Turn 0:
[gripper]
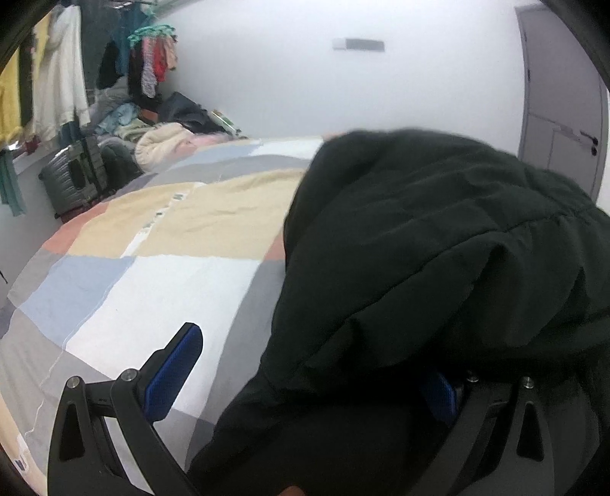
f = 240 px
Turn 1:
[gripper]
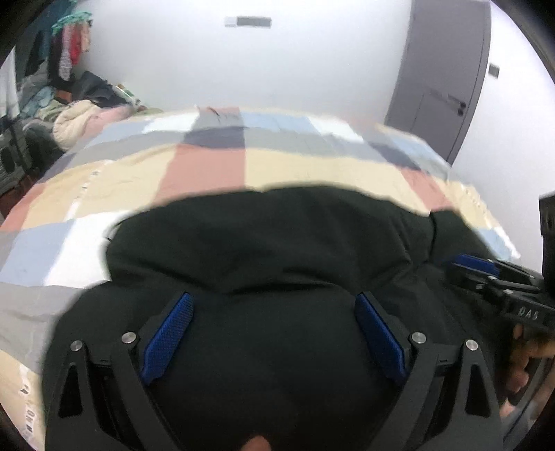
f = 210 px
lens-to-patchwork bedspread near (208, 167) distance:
434 millimeters.
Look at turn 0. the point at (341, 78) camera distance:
1208 millimeters.
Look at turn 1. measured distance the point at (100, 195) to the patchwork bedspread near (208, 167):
254 millimeters.
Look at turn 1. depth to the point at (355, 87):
1429 millimeters.
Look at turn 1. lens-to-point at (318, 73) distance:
1336 millimeters.
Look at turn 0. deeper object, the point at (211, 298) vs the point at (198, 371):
The point at (211, 298).
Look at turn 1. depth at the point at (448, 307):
122 millimeters.
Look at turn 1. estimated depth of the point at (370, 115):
1628 millimeters.
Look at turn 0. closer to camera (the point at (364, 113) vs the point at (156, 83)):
The point at (156, 83).
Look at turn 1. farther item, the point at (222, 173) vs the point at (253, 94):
The point at (253, 94).
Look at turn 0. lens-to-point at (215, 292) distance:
206 millimeters.
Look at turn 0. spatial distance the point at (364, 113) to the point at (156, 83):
1394 millimeters.
